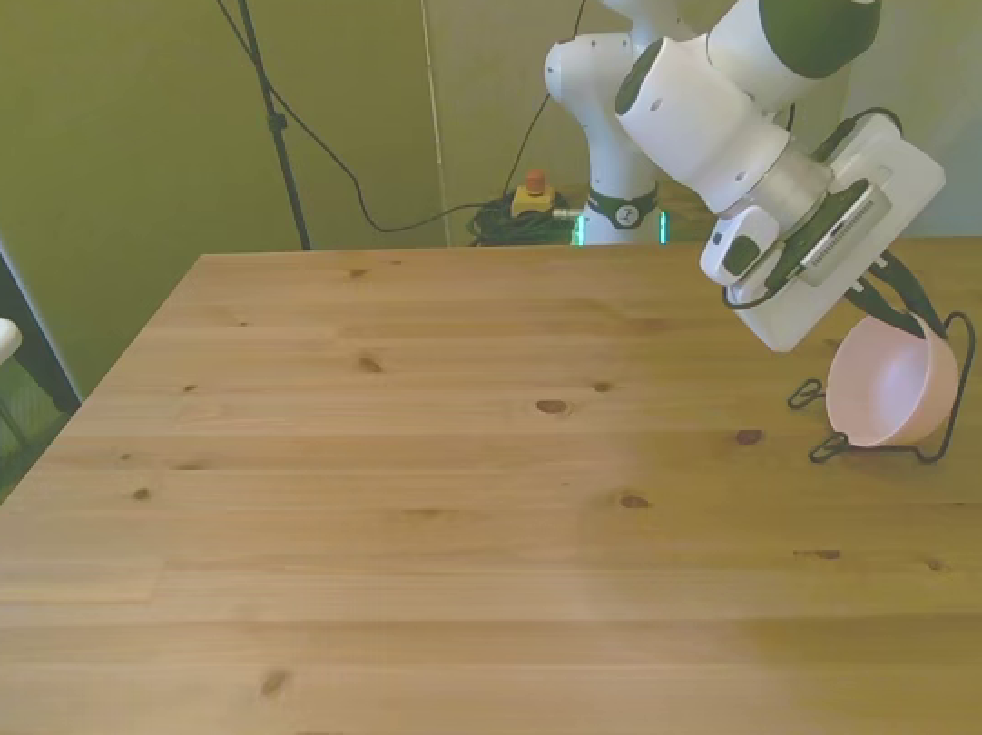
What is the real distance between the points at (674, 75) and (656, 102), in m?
0.02
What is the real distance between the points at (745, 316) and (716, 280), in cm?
4.1
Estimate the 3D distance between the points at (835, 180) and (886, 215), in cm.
5.0
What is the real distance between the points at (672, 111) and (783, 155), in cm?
9.3
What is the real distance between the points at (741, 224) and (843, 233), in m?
0.09
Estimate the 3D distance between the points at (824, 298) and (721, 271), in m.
0.09
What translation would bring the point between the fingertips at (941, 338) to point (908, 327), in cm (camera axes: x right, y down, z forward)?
-3.4, -1.0, -1.1
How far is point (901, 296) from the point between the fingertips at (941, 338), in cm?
5.7
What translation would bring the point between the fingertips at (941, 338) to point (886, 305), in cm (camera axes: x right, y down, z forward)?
-5.3, -2.8, -1.3
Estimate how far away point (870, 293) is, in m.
0.60
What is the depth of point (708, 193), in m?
0.58
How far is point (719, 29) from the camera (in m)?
0.59
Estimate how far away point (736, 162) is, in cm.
55.7
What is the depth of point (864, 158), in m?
0.57
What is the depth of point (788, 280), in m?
0.60
